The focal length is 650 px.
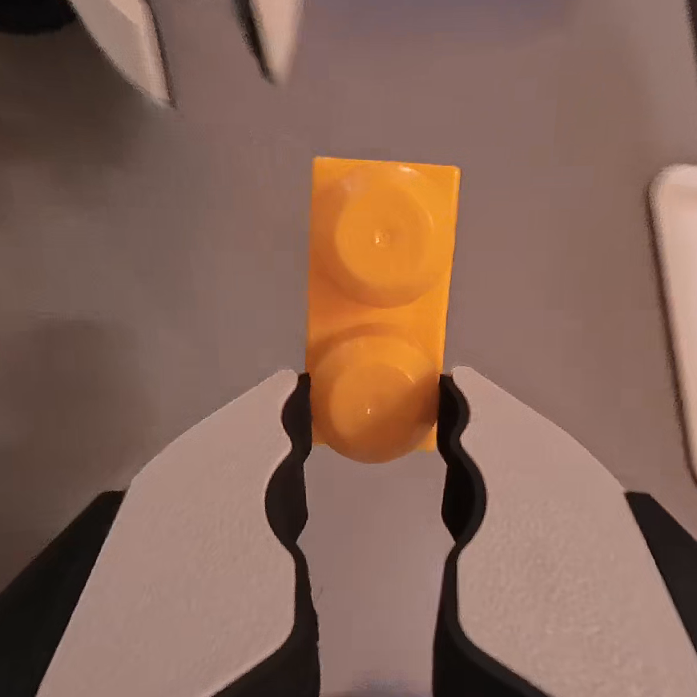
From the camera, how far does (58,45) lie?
36.9cm

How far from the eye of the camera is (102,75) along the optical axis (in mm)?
369

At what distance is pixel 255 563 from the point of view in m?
0.080

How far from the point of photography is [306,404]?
12.4 cm

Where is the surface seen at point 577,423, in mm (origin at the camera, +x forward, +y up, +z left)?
(363, -47, -133)

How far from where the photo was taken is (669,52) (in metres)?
0.464

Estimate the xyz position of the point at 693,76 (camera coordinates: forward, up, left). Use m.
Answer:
(0.462, 0.182, -0.241)

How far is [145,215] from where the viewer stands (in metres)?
0.349

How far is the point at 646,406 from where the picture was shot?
0.375 metres

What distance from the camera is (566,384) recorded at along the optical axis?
1.211 feet

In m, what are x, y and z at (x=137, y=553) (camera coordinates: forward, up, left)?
(0.082, -0.027, 0.027)

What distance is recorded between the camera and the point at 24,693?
6.4cm
